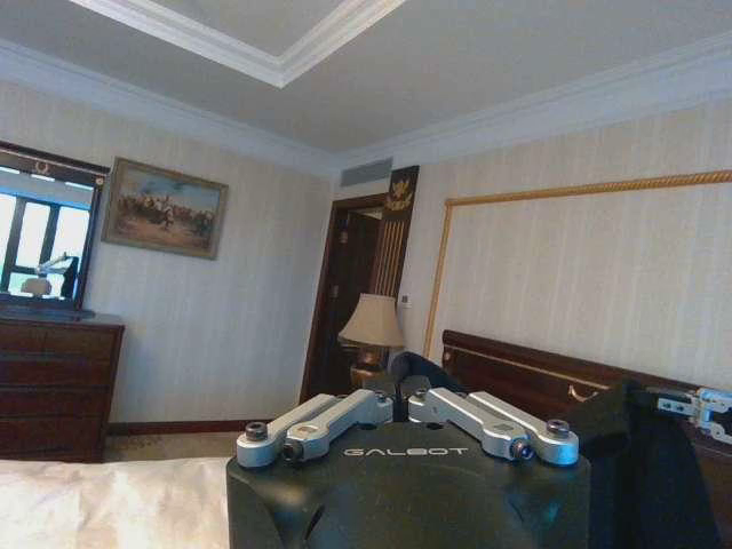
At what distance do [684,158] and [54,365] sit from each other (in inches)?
132.07

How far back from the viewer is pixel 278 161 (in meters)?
3.819

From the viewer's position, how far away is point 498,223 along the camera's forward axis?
249.9 centimetres

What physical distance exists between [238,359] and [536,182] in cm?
267.8

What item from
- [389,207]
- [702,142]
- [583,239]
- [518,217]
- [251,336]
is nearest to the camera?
[702,142]

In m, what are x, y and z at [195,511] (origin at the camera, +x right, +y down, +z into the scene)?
(-0.501, 0.669, 1.300)

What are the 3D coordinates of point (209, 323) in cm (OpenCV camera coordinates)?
(-125.9, 33.4, 359.7)

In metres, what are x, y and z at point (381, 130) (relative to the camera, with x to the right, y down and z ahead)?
(0.099, -1.096, 3.289)

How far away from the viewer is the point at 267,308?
12.669 feet

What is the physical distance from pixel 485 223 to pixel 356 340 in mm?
1034

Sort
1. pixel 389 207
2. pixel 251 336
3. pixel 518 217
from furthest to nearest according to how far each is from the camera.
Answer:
pixel 251 336
pixel 389 207
pixel 518 217

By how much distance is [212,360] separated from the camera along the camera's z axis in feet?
11.909

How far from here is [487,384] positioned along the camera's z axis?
2340mm

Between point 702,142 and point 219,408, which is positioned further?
point 219,408

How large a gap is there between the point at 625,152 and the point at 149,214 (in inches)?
119.18

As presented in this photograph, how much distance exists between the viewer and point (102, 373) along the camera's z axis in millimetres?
2767

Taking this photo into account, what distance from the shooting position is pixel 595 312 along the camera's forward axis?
1.974m

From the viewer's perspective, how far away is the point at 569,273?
210.4cm

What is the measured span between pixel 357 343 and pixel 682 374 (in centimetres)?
169.8

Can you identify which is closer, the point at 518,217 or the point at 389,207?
the point at 518,217

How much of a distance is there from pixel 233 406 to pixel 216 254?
1.271 meters

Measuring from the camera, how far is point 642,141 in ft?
6.317
